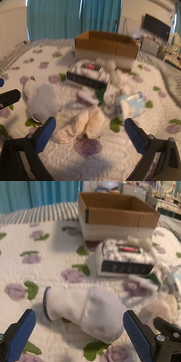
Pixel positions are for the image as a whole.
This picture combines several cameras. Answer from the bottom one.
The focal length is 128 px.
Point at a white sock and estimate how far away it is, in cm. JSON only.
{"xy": [85, 310], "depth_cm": 16.8}
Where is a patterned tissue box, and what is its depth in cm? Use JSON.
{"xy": [123, 262], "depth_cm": 23.3}
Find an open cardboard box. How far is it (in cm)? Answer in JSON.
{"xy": [116, 216], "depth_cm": 26.9}
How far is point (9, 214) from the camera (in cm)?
54.8
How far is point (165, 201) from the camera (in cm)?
140.2
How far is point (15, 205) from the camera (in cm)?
130.7
